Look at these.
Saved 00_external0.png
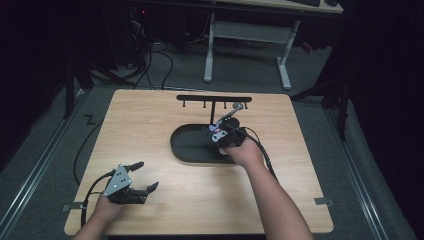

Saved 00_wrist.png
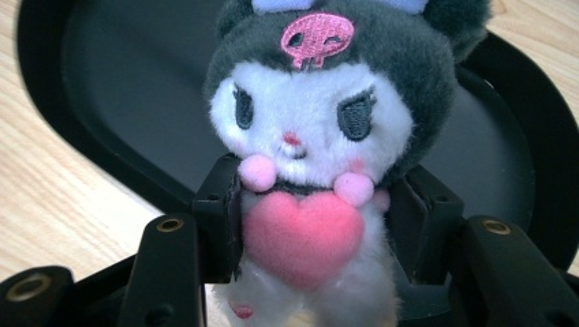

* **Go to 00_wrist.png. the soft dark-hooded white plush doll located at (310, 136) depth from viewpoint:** 0.064 m
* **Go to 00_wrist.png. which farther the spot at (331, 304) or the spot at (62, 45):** the spot at (62, 45)
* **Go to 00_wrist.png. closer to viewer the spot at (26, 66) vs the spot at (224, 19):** the spot at (224, 19)
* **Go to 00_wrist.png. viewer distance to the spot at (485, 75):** 0.158 m
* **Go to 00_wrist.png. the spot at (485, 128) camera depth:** 0.162 m
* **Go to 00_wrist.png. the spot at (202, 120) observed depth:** 0.170 m
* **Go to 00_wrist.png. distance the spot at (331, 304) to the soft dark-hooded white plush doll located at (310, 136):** 0.038 m
